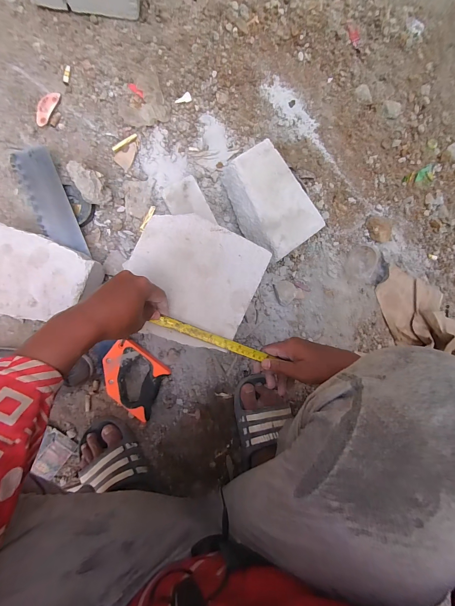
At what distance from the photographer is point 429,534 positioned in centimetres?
19.4

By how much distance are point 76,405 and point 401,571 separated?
0.581 m

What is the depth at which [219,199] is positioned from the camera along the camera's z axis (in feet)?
1.958

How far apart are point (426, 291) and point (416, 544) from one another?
59.1 cm

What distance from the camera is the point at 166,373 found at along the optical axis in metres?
0.563

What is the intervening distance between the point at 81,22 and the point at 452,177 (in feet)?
2.896

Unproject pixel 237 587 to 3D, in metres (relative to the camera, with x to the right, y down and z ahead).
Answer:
(0.009, 0.262, 0.257)

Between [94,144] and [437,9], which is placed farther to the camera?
[437,9]

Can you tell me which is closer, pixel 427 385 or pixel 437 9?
pixel 427 385

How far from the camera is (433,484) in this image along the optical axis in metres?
0.183

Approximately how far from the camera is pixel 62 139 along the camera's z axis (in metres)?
0.574

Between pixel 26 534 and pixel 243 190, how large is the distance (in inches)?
21.39

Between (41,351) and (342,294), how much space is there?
56.5 centimetres

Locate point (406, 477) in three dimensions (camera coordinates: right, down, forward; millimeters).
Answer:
(122, 119, 191)

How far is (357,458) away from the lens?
0.213m

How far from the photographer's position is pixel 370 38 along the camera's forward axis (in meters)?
0.645

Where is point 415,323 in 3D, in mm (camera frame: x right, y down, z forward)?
(422, 46, 625)

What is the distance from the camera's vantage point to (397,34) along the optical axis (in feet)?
2.118

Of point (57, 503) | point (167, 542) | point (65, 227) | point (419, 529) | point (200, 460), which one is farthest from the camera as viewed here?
point (200, 460)

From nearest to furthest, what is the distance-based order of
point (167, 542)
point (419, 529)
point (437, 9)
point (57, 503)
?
point (419, 529) → point (57, 503) → point (167, 542) → point (437, 9)

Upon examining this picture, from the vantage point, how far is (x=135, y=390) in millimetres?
584

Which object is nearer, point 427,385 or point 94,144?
point 427,385

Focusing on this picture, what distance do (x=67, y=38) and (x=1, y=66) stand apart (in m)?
0.141
